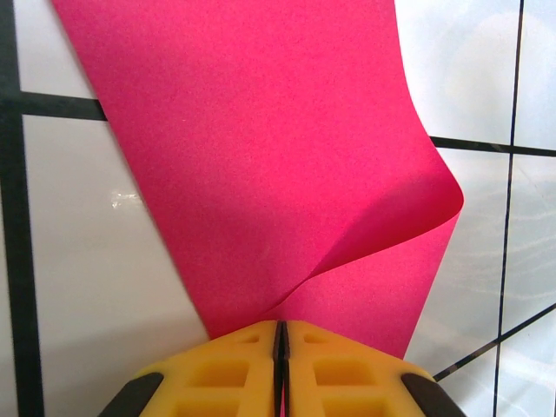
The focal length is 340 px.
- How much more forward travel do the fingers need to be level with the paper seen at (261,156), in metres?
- About 0.016 metres
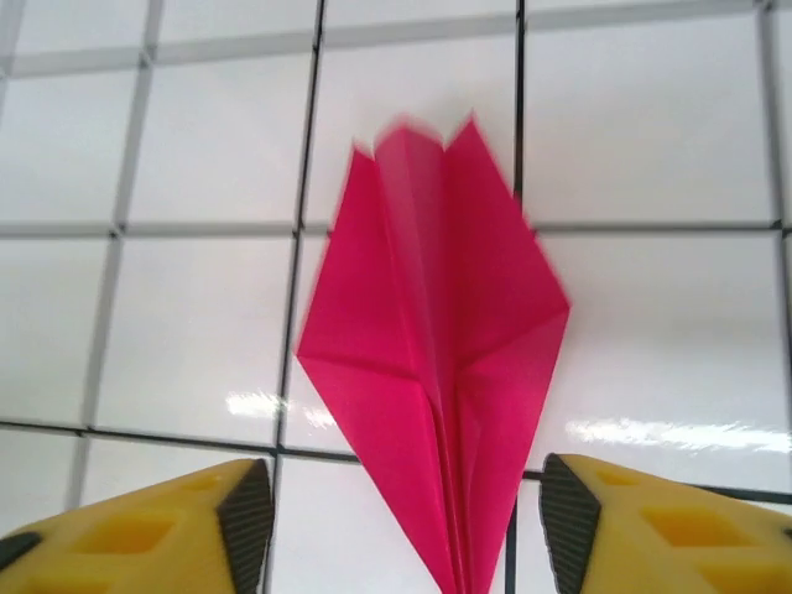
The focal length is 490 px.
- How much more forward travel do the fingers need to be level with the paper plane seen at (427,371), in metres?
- About 0.084 metres
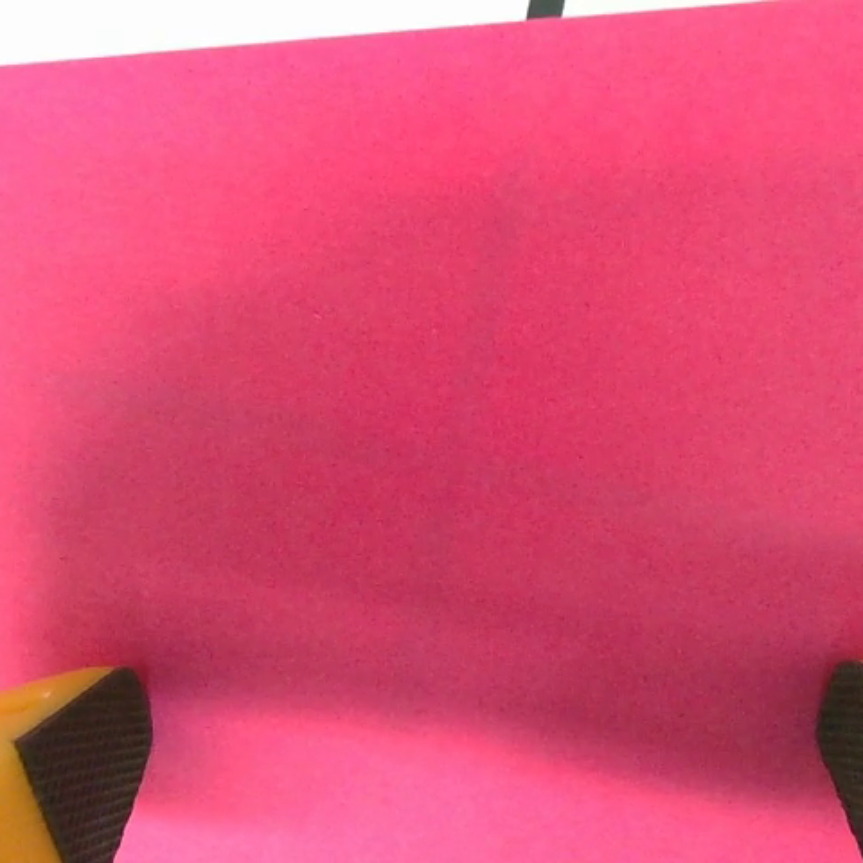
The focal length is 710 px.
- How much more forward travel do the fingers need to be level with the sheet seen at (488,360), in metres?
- About 0.013 metres
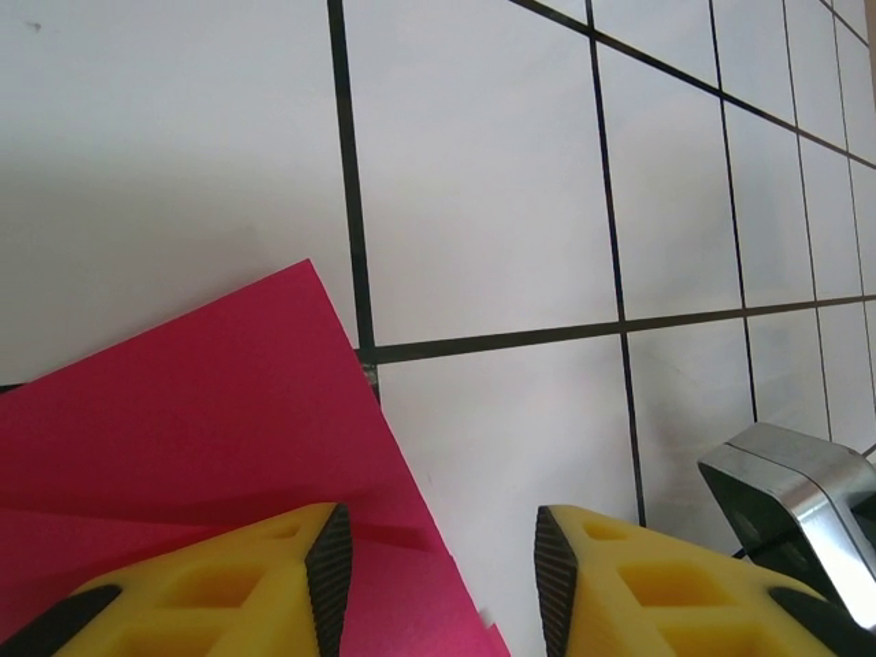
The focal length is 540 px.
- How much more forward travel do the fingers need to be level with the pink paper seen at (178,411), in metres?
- About 0.007 metres
